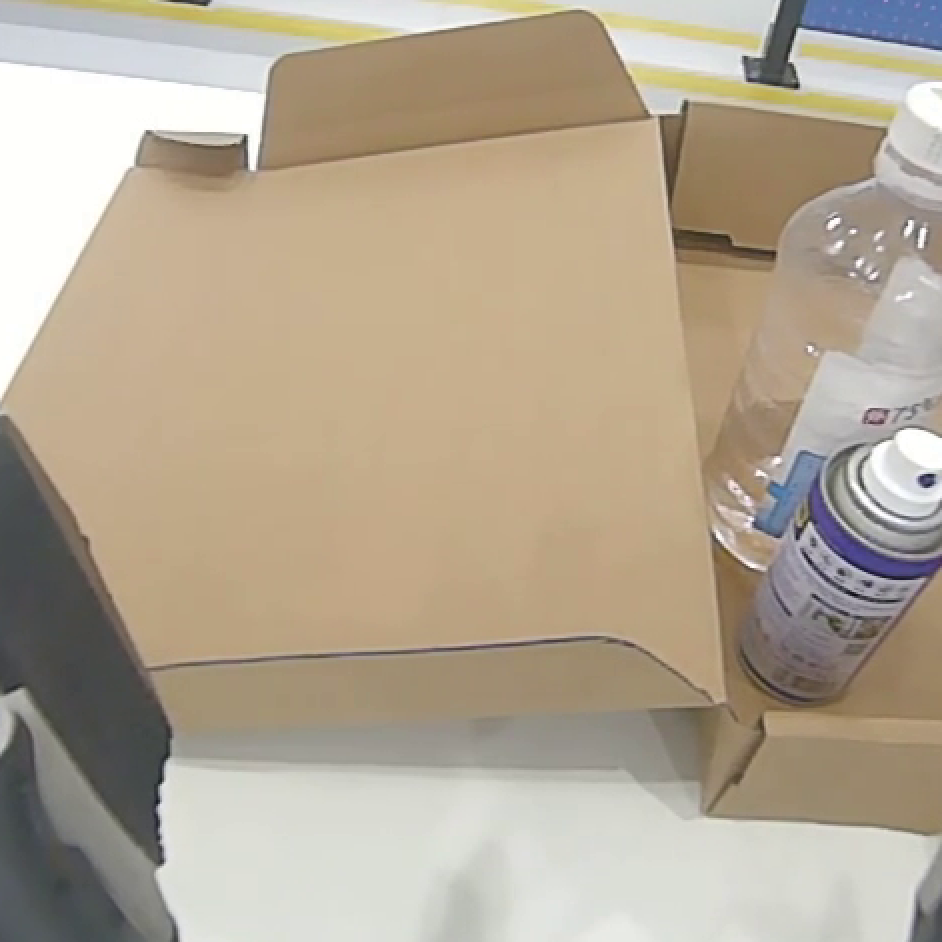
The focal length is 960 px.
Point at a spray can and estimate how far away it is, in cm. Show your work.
Pixel: (879, 523)
Edge pixels: (790, 530), (915, 596)
Span in pixels = sqrt((915 - 790)^2 + (596 - 530)^2) = 141 px
Physical span: about 4.0 cm
Distance from the camera = focal length * physical span / span in pixels = 960 * 4.0 / 141 = 27.2 cm
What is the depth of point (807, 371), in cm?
29.4
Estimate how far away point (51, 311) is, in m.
0.415
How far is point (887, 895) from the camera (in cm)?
29.3
